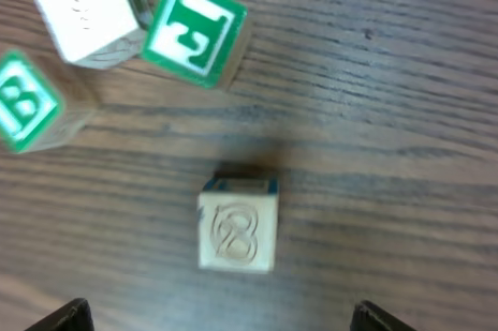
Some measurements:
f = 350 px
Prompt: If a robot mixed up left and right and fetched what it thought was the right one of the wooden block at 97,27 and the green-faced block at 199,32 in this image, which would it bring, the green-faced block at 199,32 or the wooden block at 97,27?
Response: the wooden block

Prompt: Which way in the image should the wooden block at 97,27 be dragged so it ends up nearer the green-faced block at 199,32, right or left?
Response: right

